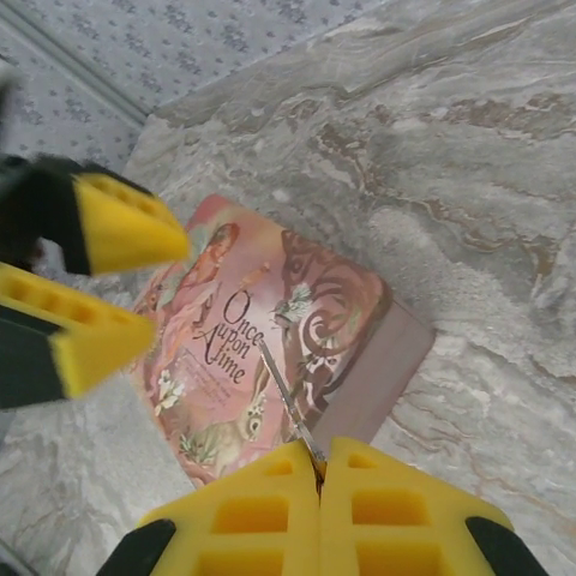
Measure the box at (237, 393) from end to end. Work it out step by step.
Actual size: about 17.9 cm
Endpoints: (185, 472), (332, 250)
Apparent size = sqrt((332 - 185)^2 + (472 - 250)^2) = 266 px
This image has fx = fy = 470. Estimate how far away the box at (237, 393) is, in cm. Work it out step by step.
Distance = focal length * actual size / apparent size = 470 * 17.9 / 266 = 31.6 cm
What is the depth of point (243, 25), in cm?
67.5
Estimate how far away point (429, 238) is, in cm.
37.9
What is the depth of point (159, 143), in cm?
79.7
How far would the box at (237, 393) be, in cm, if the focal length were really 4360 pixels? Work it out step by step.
Distance = focal length * actual size / apparent size = 4360 * 17.9 / 266 = 293.4 cm
